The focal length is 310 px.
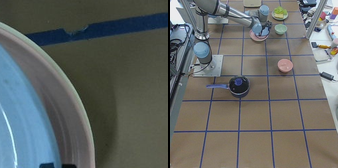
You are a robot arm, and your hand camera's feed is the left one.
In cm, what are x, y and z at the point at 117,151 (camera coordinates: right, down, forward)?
(2.4, 4.9, 23.3)

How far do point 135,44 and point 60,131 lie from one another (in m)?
0.078

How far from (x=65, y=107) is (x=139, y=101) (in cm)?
5.3

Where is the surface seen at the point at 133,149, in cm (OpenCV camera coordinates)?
(3.5, 4.7, 23.2)

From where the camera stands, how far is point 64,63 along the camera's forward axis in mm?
216

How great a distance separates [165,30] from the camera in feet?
0.681

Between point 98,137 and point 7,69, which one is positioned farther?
point 98,137

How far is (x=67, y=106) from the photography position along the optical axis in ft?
0.668

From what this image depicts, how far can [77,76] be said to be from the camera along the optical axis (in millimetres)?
218

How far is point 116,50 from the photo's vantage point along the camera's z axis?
0.696 feet

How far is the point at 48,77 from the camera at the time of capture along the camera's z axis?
7.86 inches

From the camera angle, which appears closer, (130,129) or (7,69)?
(7,69)

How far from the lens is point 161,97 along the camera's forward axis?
0.220m

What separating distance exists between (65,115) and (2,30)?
7.0 centimetres

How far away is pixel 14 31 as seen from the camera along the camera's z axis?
0.600ft

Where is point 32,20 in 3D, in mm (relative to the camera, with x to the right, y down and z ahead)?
(-35, -44, 208)

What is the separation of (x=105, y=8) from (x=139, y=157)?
110 millimetres

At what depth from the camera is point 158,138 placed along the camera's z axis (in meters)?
0.229

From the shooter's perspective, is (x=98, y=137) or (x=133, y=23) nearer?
(x=133, y=23)

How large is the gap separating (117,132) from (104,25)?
77 millimetres
